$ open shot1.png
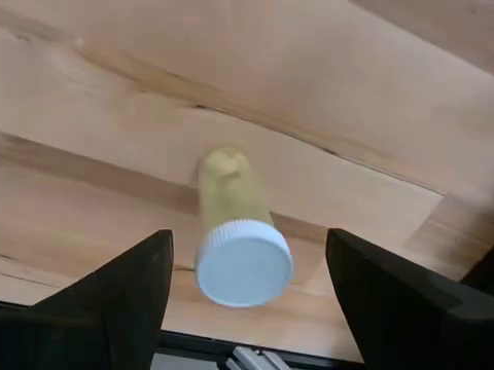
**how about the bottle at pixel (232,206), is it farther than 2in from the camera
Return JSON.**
{"value": true}

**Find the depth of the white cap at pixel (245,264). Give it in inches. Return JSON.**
{"value_in": 3.5}

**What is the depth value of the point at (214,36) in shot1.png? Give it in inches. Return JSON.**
{"value_in": 4.5}

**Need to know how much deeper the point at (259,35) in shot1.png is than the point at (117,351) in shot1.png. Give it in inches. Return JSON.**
{"value_in": 2.2}

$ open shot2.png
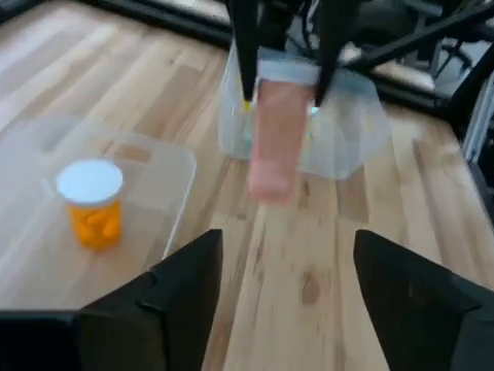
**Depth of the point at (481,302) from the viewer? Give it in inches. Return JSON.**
{"value_in": 2.3}

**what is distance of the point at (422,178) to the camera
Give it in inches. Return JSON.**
{"value_in": 18.2}

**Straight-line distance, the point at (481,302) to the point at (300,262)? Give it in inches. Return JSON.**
{"value_in": 10.8}

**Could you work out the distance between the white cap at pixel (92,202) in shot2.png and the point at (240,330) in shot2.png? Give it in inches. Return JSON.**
{"value_in": 6.0}

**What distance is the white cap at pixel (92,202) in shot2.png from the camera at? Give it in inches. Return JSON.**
{"value_in": 9.6}

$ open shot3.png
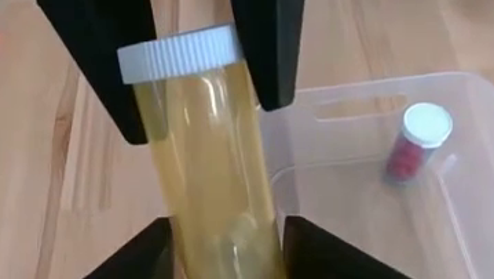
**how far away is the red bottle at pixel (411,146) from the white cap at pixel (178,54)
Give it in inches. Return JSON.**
{"value_in": 8.8}

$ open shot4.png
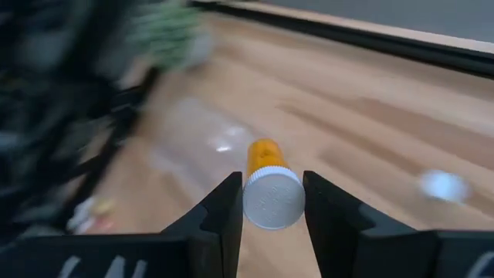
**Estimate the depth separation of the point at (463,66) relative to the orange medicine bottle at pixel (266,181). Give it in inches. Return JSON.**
{"value_in": 8.5}

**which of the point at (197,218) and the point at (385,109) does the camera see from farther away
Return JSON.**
{"value": "point at (385,109)"}

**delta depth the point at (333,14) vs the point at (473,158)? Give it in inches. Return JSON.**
{"value_in": 6.2}

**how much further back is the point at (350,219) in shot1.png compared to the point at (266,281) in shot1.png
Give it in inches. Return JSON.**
{"value_in": 3.0}

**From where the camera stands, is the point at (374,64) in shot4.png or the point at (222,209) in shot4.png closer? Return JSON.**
{"value": "point at (222,209) in shot4.png"}

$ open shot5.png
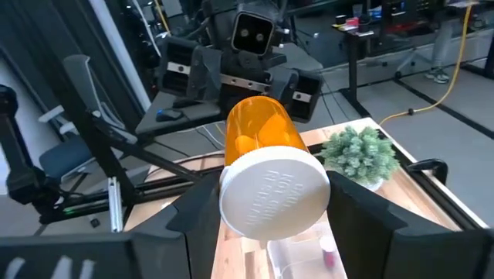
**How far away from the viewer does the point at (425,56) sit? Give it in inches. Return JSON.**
{"value_in": 125.5}

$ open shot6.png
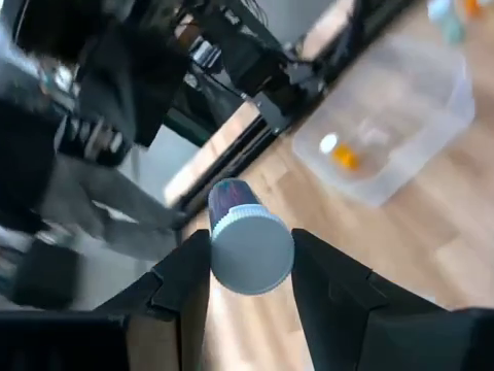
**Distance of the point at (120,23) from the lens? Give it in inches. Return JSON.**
{"value_in": 8.4}

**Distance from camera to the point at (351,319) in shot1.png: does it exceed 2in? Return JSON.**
{"value": true}

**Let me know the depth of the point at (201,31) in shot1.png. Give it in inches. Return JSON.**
{"value_in": 4.5}

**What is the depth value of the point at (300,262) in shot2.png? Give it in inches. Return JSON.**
{"value_in": 12.9}

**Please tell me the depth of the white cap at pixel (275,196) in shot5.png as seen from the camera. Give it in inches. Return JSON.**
{"value_in": 3.6}

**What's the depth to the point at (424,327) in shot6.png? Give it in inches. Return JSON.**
{"value_in": 1.9}

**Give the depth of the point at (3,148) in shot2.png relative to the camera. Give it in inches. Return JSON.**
{"value_in": 13.6}

